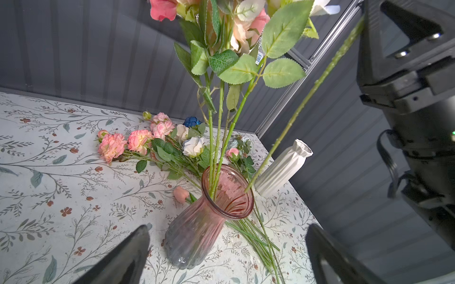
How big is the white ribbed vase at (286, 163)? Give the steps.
Actual size ≈ 25.0 cm
Opposite edges: (258, 193), (306, 144)
Size in the image = √((306 - 258)² + (193 - 144)²) = 69 px
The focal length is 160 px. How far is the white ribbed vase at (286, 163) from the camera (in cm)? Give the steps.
Distance from the camera = focal length · actual size / size in the image = 160 · 25.0 / 69 = 58.0 cm
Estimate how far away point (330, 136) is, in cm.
75.1
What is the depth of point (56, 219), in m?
0.293
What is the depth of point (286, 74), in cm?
20.3
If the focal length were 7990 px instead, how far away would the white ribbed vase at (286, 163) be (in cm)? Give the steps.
Distance from the camera = focal length · actual size / size in the image = 7990 · 25.0 / 69 = 2894.9 cm
